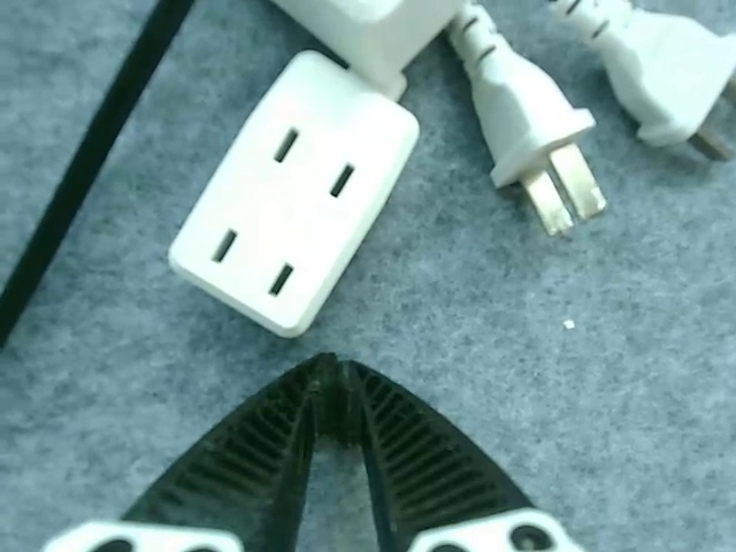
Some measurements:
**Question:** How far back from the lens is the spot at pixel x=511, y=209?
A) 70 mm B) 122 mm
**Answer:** B) 122 mm

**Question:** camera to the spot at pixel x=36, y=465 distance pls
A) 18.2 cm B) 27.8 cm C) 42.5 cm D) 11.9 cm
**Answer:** D) 11.9 cm

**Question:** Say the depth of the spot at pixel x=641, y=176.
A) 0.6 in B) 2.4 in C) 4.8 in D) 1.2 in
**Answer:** C) 4.8 in

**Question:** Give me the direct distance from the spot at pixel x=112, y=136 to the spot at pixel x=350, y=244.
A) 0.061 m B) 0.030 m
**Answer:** A) 0.061 m

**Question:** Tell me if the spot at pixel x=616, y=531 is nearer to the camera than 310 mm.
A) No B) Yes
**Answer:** B) Yes

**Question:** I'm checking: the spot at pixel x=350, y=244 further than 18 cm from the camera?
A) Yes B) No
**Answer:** B) No

